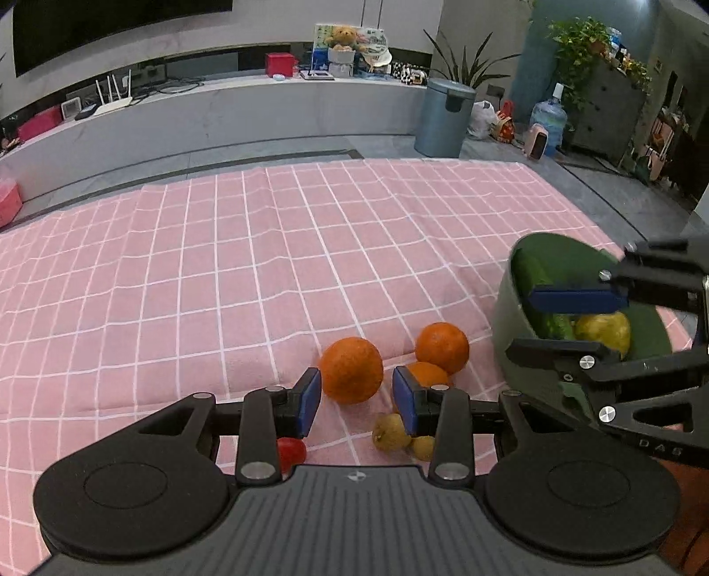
Seen from the camera, the surface at column 302, row 260 lies at a depth of 331 mm.
In this image, the depth of the surface at column 638, row 271 is roughly 130 mm.
Ranking the surface at column 442, row 57 and the surface at column 262, row 284 by depth, the farther comes out as the surface at column 442, row 57.
From the camera's viewpoint, the farther of the surface at column 116, row 415 and the surface at column 534, row 129 is the surface at column 534, row 129.
The surface at column 273, row 195 has a depth from the camera of 409 mm.
The estimated distance from the surface at column 302, row 260 to the surface at column 273, row 195 is 134 mm.
